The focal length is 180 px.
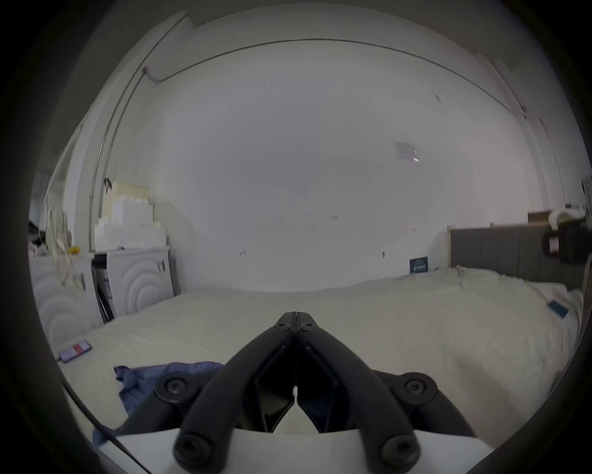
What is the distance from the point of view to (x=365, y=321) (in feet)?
1.89

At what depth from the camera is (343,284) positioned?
1.13 metres

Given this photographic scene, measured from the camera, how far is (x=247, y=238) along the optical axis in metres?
1.17

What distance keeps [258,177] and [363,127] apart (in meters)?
0.90

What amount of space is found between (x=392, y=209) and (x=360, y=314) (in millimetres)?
814

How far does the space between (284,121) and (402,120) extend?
39.90 inches

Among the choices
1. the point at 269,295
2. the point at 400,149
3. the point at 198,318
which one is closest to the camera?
the point at 198,318

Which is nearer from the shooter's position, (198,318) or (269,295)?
(198,318)

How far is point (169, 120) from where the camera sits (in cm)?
121.1

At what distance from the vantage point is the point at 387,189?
1.12m

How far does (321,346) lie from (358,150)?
133.5 cm

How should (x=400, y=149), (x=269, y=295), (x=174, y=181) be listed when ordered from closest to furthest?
(x=269, y=295)
(x=400, y=149)
(x=174, y=181)

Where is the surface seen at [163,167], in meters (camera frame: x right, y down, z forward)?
(-1.221, -0.640, 1.214)

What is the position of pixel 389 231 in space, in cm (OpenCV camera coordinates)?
(65.5, -4.2, 112.1)

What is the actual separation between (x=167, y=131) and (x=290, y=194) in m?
1.45

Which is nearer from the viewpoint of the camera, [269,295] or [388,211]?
[269,295]

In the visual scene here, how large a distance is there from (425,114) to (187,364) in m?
2.28

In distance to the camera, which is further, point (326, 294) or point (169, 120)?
point (169, 120)

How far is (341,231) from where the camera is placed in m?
1.14

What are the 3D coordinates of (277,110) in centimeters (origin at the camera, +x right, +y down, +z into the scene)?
(-14.7, -100.1, 114.4)

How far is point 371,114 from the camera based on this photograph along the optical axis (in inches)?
43.96

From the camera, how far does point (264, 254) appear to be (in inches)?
45.80

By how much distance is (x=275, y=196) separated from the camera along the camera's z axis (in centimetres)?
115.5
